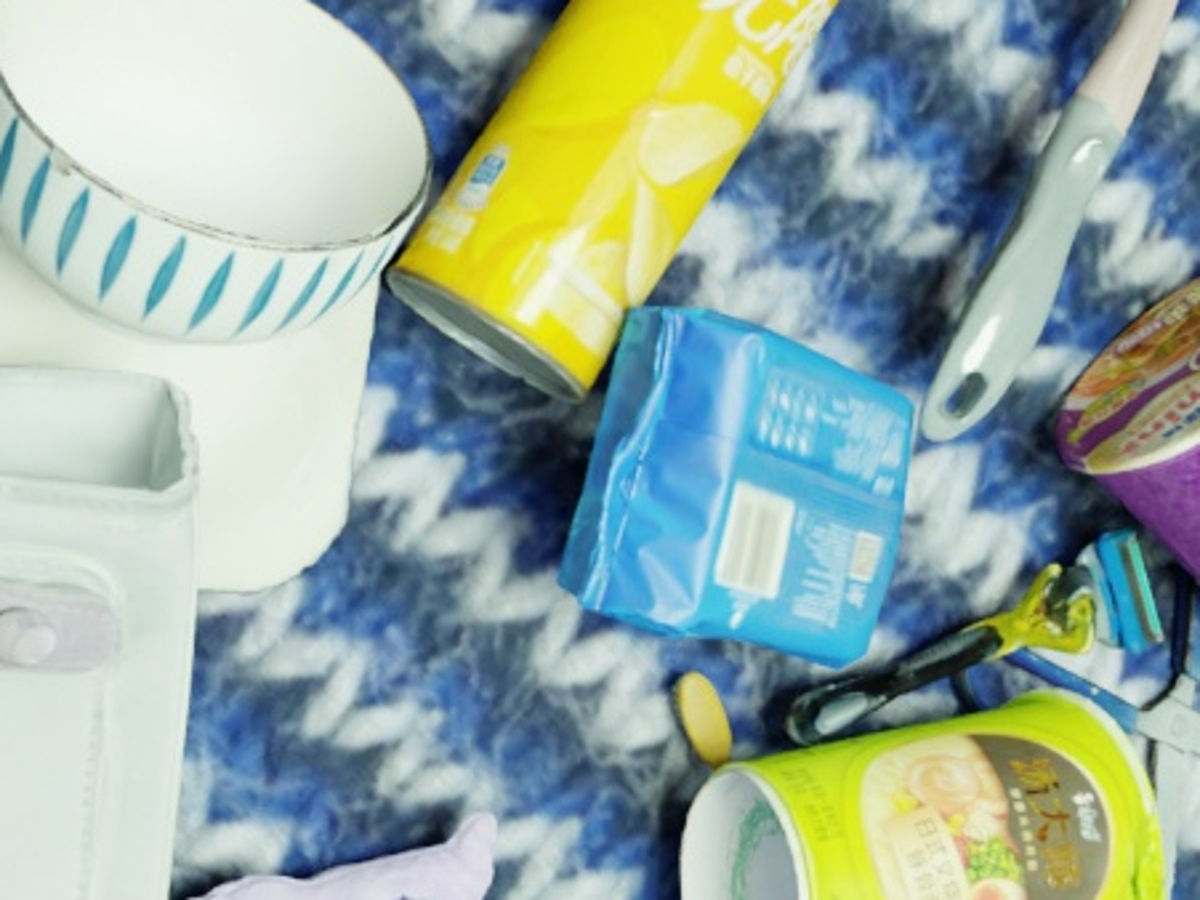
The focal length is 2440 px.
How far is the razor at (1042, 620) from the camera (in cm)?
81.0
